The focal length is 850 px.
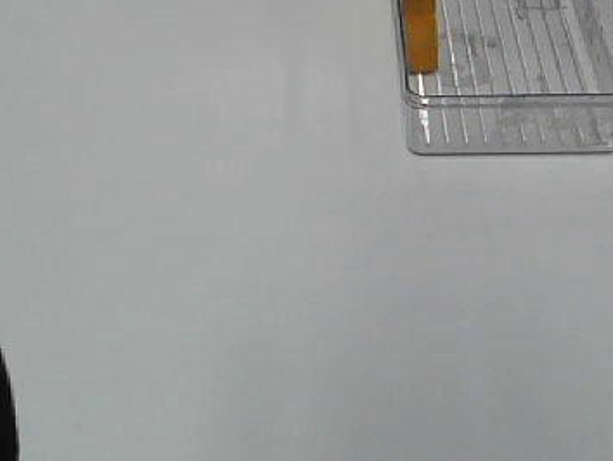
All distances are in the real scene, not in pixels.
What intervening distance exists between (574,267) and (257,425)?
0.175m

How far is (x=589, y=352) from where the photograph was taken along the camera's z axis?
397mm

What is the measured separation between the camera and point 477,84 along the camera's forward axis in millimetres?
510

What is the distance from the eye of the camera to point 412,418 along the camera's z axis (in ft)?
1.245

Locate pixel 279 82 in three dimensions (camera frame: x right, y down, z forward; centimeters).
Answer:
(-1.6, -8.9, 51.2)

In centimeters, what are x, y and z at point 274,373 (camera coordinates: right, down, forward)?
(-1.4, 6.5, 39.5)

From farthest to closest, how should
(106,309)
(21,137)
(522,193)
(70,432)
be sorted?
(21,137), (522,193), (106,309), (70,432)

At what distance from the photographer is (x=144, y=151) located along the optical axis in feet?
1.571

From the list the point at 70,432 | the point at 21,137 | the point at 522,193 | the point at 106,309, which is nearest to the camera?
the point at 70,432

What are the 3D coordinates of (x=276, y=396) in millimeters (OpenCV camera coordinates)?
(-13, 73, 387)

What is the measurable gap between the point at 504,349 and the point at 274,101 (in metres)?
0.201

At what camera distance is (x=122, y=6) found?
1.829 ft

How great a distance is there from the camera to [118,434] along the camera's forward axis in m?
0.379

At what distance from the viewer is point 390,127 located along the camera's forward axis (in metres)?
0.488

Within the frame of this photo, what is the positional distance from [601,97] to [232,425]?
0.805ft

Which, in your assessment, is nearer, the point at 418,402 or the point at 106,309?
the point at 418,402

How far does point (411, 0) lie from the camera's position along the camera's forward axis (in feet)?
1.537

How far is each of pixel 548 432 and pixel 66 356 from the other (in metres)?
0.218

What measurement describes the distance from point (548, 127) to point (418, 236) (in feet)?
0.318

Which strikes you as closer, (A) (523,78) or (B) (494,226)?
(B) (494,226)

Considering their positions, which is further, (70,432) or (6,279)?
(6,279)

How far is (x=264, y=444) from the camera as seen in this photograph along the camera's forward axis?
374 millimetres

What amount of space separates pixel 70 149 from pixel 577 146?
0.282 m
